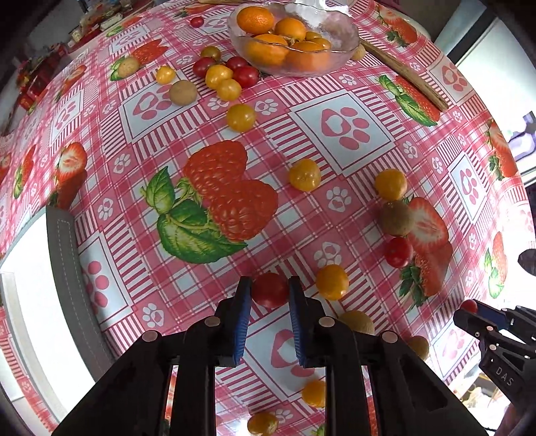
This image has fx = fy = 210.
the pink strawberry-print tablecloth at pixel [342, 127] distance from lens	150 mm.
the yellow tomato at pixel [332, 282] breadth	20 mm.
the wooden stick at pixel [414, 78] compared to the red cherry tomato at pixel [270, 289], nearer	The red cherry tomato.
